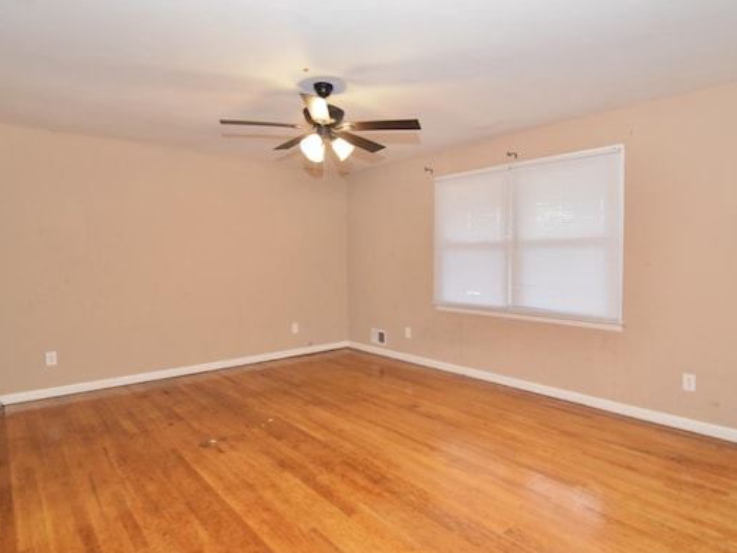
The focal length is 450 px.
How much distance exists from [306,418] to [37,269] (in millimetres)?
2825

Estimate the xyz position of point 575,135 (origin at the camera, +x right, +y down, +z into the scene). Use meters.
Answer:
(1.74, -1.18, 3.69)

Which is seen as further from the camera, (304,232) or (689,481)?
(304,232)

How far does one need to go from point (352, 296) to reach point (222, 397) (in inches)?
95.0

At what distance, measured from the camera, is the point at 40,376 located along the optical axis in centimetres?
433

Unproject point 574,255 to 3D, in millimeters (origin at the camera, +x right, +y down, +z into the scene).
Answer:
(1710, -177, 3653)

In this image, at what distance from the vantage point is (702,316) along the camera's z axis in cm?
304

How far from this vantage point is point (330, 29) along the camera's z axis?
2.33 m

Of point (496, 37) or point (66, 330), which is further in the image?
point (66, 330)

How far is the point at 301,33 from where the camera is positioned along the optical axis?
7.78ft

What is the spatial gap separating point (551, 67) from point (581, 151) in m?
1.10

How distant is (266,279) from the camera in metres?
5.59

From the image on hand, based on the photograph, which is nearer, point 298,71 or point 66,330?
point 298,71

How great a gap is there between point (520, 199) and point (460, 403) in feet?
6.22

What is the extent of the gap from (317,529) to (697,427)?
8.96ft

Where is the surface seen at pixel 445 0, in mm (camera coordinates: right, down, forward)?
(353, -1255, 2056)

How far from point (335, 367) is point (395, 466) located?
100.0 inches

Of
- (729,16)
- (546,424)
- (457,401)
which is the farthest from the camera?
(457,401)

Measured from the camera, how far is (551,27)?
2.25 m

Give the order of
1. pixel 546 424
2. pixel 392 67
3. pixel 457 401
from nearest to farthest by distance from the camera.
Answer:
1. pixel 392 67
2. pixel 546 424
3. pixel 457 401

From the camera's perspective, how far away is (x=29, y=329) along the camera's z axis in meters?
4.26

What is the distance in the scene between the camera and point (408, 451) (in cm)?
294

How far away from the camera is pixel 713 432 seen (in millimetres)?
2975
